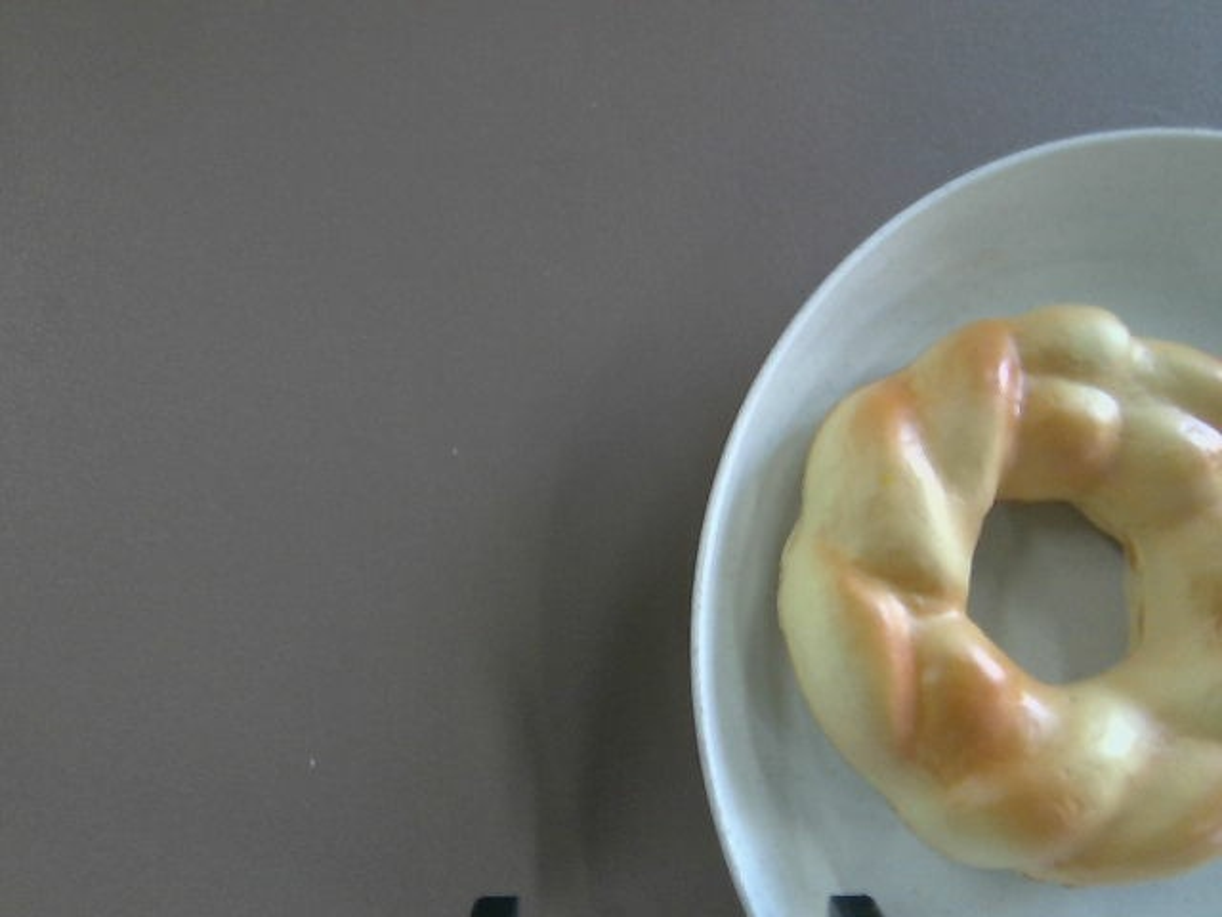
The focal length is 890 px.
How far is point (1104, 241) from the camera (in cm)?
17.9
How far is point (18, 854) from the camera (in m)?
0.160
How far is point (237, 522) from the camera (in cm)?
17.4
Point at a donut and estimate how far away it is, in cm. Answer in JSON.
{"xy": [1083, 782], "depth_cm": 15.6}
